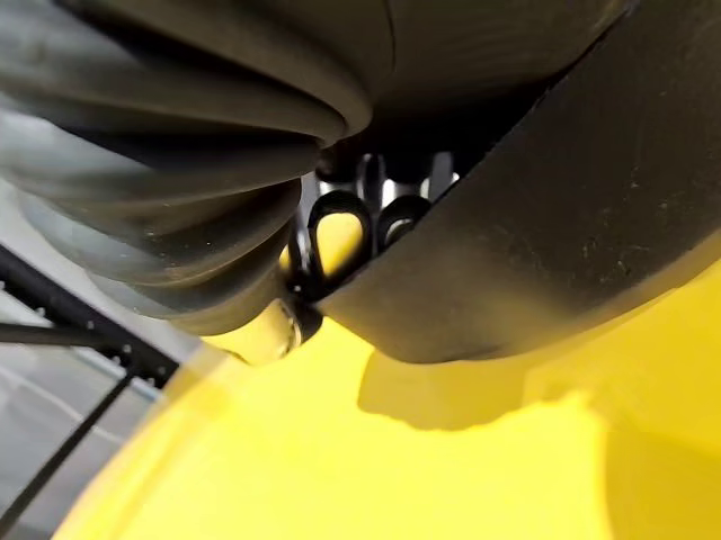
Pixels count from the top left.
If I'm looking through this camera, how far away is the point at (448, 240)?
[1] 4.9 centimeters
[2] 7.5 centimeters
2
If I'm looking through this camera, how far away is the point at (143, 286)?
[1] 2.2 centimeters
[2] 6.4 centimeters
[3] 1.3 centimeters
[4] 3.8 centimeters
2
If I'm looking through this camera, how far away is the point at (666, 287)?
[1] 1.3 centimeters
[2] 7.8 centimeters
[3] 4.3 centimeters
[4] 2.4 centimeters
2
If I'm looking through this camera, how far away is the point at (443, 240)?
[1] 3.8 centimeters
[2] 7.5 centimeters
[3] 2.7 centimeters
[4] 5.4 centimeters
2
If I'm looking through this camera, how far away is the point at (451, 336)?
[1] 9.6 centimeters
[2] 18.2 centimeters
1
If I'm looking through this camera, how far away is the point at (415, 324)?
[1] 27.3 centimeters
[2] 13.3 centimeters
[3] 19.0 centimeters
[4] 9.3 centimeters
4
Roughly how far is the point at (451, 336) from the point at (401, 252) in the actual scene?
[1] 0.8 centimeters
[2] 3.3 centimeters
[3] 1.6 centimeters
2
